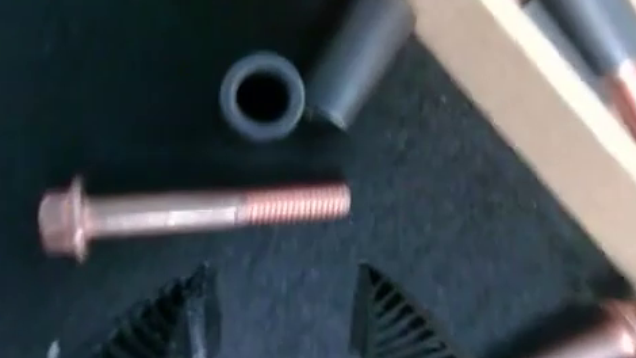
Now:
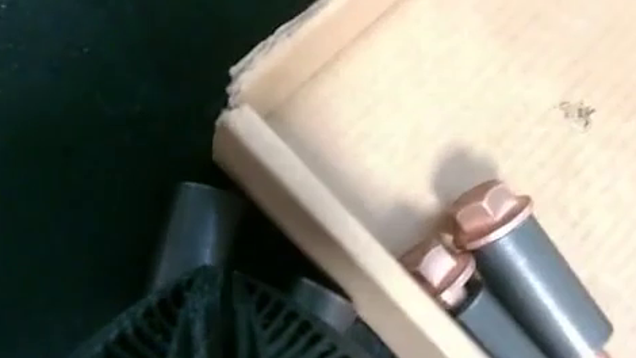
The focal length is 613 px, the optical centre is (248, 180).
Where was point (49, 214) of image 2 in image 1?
out of view
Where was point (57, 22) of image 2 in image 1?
out of view
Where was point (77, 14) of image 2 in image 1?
out of view
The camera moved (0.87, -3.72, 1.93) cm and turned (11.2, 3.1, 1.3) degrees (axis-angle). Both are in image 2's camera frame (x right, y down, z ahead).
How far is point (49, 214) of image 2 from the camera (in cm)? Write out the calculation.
Match in image 1: out of view, so can't triangulate
Depth by eye ~ 15.0 cm
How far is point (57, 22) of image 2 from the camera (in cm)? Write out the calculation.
Match in image 1: out of view, so can't triangulate
Depth by eye ~ 16.3 cm
